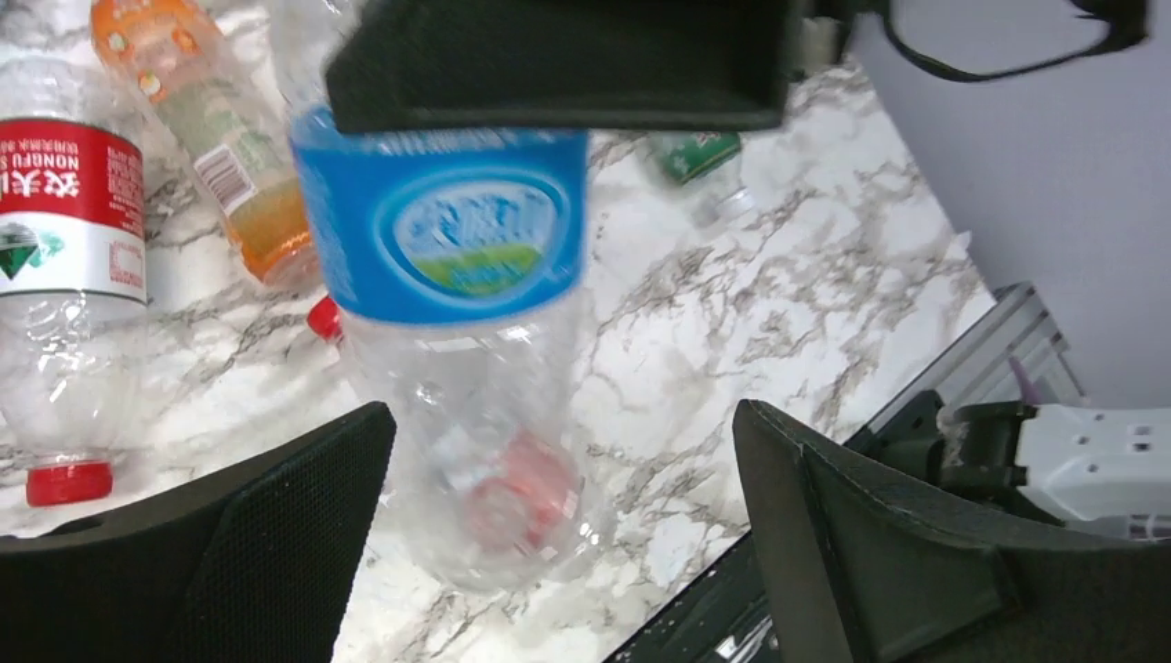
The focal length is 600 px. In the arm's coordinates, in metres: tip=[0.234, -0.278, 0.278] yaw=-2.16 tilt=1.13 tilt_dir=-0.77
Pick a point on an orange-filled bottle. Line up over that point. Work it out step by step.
Orange-filled bottle: pixel (160, 44)
Where the gripper would land: (429, 452)
Gap right in the image ≈ -0.163 m
Gap up in the image ≈ 0.216 m
Image right, in the arm's axes = (cos(yaw), sin(yaw)) = (cos(-2.16), sin(-2.16)) = (-0.556, -0.831)
Image up, in the arm's axes = (-sin(yaw), cos(yaw)) = (0.831, -0.556)
Move = gap right · image right + gap up · image up = -0.163 · (-0.556, -0.831) + 0.216 · (0.831, -0.556) = (0.270, 0.015) m
Goal = tip + move = (0.234, -0.278) + (0.270, 0.015) = (0.504, -0.263) m
Distance to move = √(0.270² + 0.015²) = 0.270 m
Lined up before the move (within 0.02 m)? 0.270 ≥ 0.02, so no
